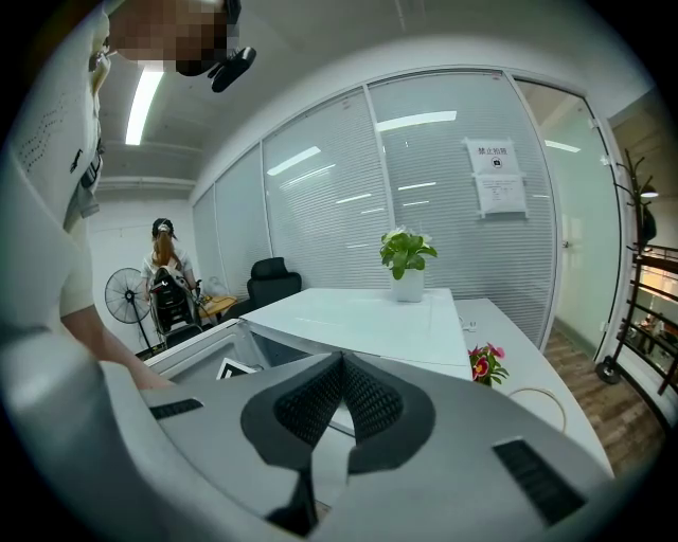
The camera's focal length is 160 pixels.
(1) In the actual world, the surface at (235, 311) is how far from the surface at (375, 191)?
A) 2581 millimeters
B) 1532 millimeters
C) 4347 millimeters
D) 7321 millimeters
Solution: B
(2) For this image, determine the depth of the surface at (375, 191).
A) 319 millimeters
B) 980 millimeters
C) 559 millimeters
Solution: B
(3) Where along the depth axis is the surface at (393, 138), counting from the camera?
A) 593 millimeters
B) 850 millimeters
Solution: B
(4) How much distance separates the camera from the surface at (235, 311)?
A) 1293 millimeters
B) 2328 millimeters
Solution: A
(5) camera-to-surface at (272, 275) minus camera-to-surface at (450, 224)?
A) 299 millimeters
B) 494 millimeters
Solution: B
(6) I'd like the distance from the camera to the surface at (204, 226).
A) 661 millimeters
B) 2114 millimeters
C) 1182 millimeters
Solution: B
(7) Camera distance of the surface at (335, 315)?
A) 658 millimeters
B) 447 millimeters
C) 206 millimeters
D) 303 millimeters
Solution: D
